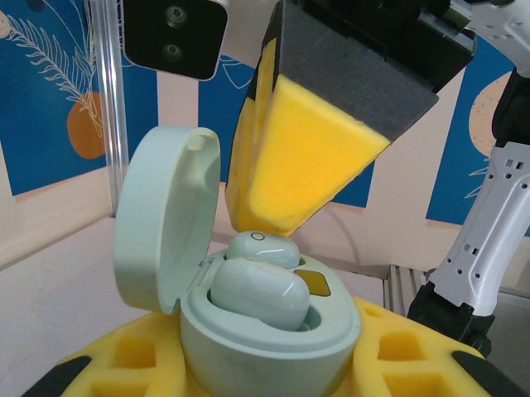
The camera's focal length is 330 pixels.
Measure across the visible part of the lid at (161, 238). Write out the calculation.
Real span ≈ 4.0 cm
Opposite edges: (149, 310), (180, 128)
Apparent span = √((180 - 149)² + (310 - 128)²) = 185 px
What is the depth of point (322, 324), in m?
0.07
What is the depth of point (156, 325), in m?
0.07
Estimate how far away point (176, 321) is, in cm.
7.7
